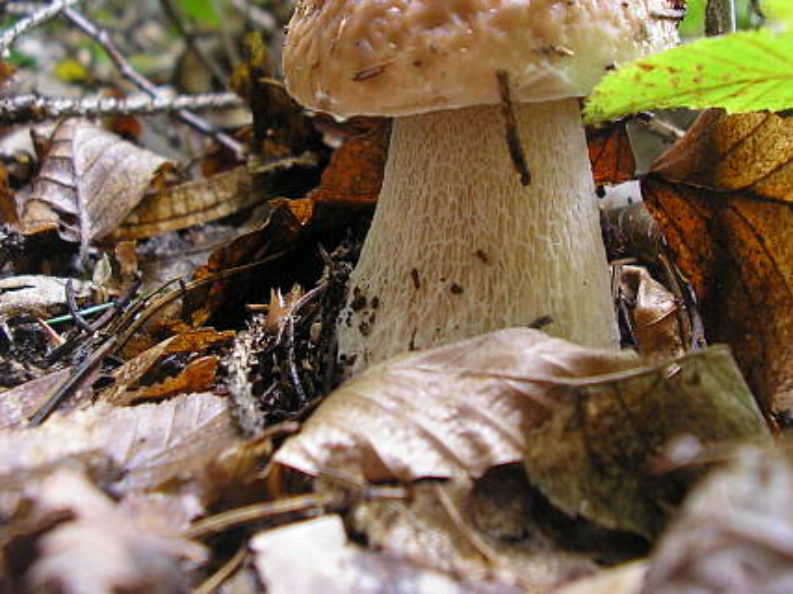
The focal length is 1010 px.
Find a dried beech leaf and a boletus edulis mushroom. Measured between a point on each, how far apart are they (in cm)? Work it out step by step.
Dried beech leaf: at (442, 409), depth ≈ 19.3 cm
Boletus edulis mushroom: at (476, 119), depth ≈ 24.6 cm
Difference in the image plane ≈ 6.0 cm
Depth difference = 24.6 - 19.3 = 5.3 cm
Straight-line distance = sqrt(difference in the image plane^2 + depth difference^2) = sqrt(6.0^2 + 5.3^2) = 8.0 cm
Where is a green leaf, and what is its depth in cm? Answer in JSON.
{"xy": [723, 78], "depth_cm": 21.1}
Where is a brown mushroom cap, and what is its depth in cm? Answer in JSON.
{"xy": [468, 15], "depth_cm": 21.1}
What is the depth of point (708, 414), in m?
0.189
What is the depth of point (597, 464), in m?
0.186
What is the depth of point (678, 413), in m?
0.189
